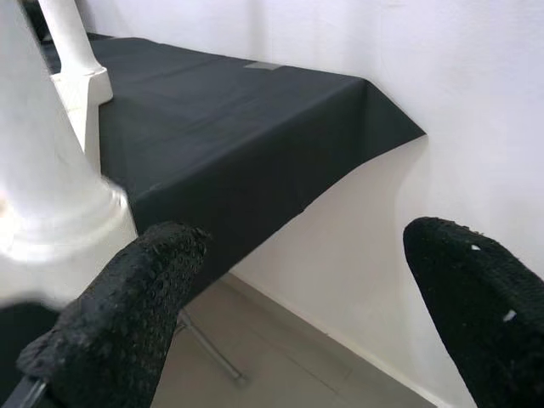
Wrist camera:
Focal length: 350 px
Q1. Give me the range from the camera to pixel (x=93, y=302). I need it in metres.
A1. 0.061 m

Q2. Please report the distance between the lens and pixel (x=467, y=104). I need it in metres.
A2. 0.427 m

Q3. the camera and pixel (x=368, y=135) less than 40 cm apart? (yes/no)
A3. No

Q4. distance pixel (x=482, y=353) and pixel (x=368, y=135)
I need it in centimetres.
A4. 44.7 cm

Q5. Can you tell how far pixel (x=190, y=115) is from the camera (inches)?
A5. 17.2 in

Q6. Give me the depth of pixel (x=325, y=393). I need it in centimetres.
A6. 87.3 cm

